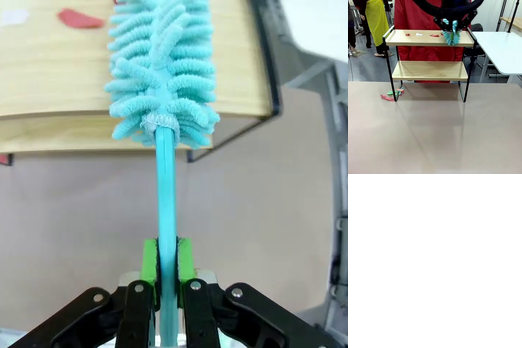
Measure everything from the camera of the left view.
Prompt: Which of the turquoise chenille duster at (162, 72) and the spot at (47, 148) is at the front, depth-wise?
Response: The turquoise chenille duster at (162, 72).

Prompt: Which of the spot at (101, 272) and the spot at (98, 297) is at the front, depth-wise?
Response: The spot at (98, 297).

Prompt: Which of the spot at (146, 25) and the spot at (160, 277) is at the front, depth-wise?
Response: The spot at (160, 277).

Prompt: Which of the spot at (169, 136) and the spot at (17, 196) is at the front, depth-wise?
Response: The spot at (169, 136).

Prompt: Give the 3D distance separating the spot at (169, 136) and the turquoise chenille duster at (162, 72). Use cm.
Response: 4.1 centimeters or so.

